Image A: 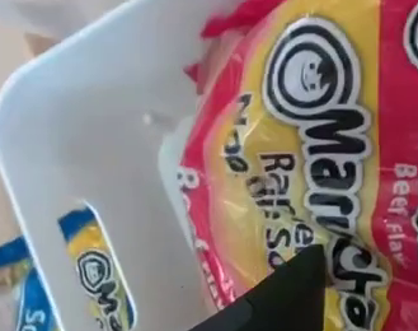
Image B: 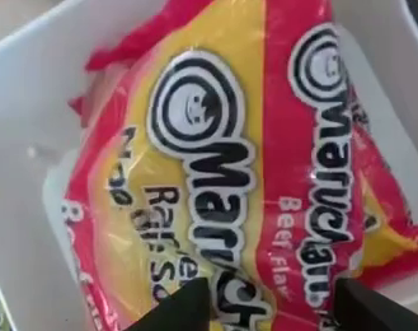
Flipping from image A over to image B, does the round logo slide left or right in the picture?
left
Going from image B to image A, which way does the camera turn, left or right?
left
